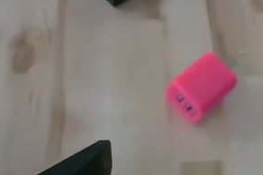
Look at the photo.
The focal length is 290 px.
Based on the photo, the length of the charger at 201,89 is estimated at 1.9 inches.
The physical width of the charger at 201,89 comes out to 1.3 inches.
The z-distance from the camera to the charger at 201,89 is 8.0 inches.
